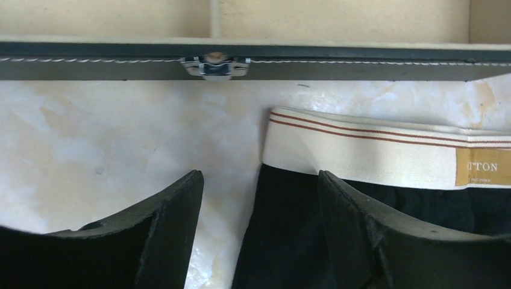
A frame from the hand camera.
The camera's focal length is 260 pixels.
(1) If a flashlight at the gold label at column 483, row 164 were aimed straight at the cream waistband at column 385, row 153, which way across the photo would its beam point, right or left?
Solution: left
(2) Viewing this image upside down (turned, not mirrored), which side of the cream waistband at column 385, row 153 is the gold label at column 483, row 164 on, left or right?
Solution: left
